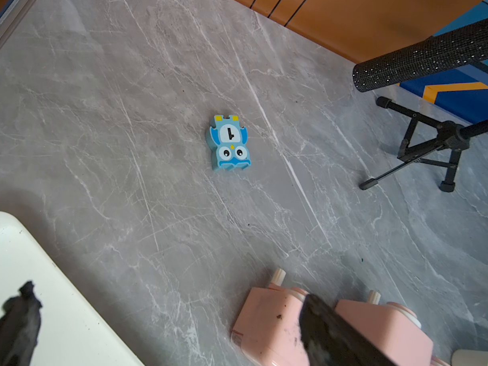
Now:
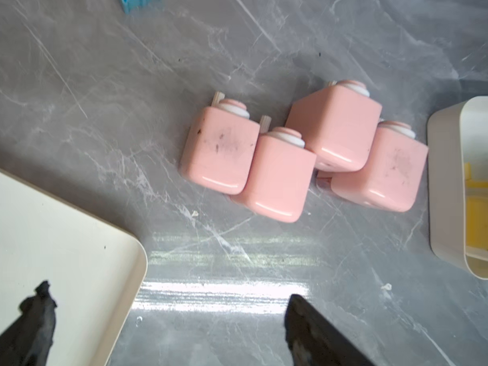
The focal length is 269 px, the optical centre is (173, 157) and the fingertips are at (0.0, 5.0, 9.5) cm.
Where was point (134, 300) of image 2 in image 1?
out of view
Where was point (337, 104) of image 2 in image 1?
[397, 331]
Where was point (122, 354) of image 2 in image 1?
out of view
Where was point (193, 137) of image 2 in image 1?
[269, 317]
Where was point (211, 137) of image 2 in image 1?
[291, 327]
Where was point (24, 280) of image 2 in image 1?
out of view
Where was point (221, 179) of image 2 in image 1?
out of view
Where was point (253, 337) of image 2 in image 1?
out of view
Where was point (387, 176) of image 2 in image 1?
out of view
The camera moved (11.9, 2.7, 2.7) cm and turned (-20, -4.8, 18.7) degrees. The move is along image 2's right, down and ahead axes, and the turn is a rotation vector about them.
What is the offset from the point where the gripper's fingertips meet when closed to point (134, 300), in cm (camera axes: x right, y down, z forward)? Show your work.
In image 1: out of view, so can't triangulate
Depth by eye ≈ 29.5 cm
Right of the camera ≈ -4.3 cm
Down from the camera ≈ 14.7 cm
Offset = (right, down, depth) - fingertips = (-4.3, 14.7, 29.5) - (0.0, 5.0, 9.5) = (-4.3, 9.7, 20.0) cm
Between the fingers? no
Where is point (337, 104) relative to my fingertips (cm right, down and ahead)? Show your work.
In image 1: (397, 331)
Lens distortion: small
With the camera's turn undone = (397, 331) rotated by (20, 4.8, -18.7) degrees = (440, 151)
Disparity in x = 440 - 337 = 103 px
Pixels from centre = 440 - 173 = 267 px
Depth = (focal length × move right - pixels from centre × move ahead) / disparity = (269 × 11.9 - 267 × 2.7) / 103 = (3201.1 - 720.9) / 103 = 2480.2 / 103 = 24.1 cm
Right of the camera ≈ 14.8 cm
Down from the camera ≈ -4.5 cm
Offset = (right, down, depth) - fingertips = (14.8, -4.5, 24.1) - (0.0, 5.0, 9.5) = (14.8, -9.5, 14.6) cm
Between the fingers? no
